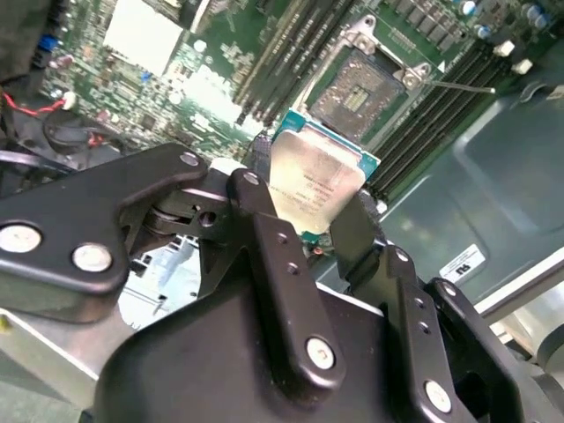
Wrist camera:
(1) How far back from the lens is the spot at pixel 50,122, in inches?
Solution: Roughly 11.4 inches from the viewpoint.
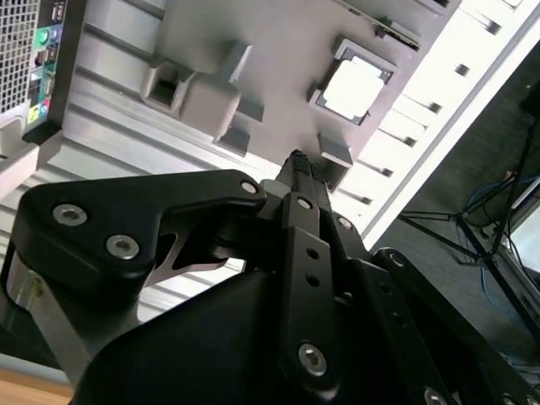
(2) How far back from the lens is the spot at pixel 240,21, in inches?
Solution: Roughly 12.4 inches from the viewpoint.
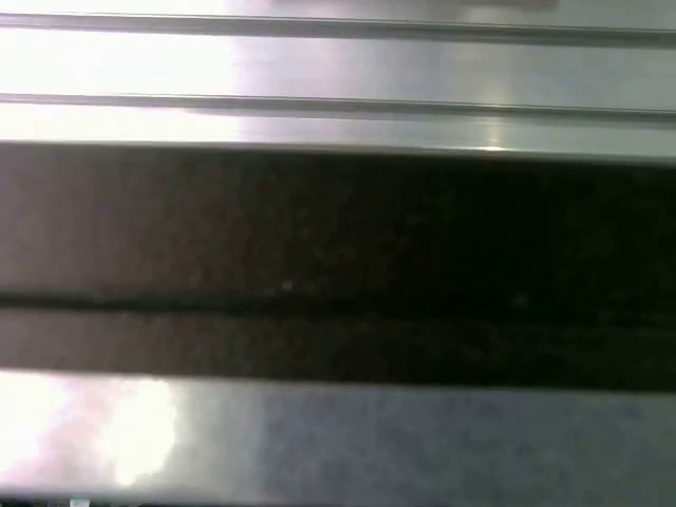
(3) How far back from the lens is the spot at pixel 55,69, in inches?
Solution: Roughly 7.8 inches from the viewpoint.
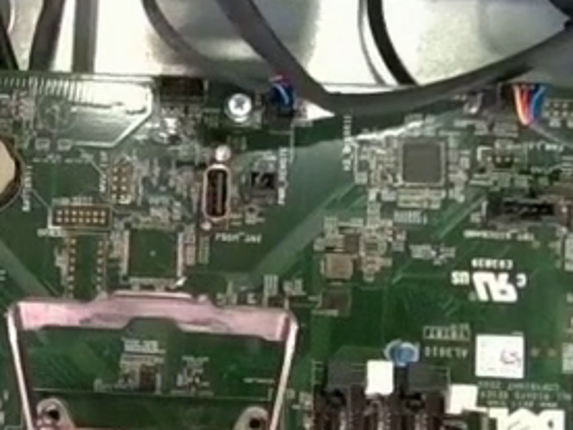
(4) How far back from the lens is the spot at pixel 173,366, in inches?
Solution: Roughly 8.7 inches from the viewpoint.
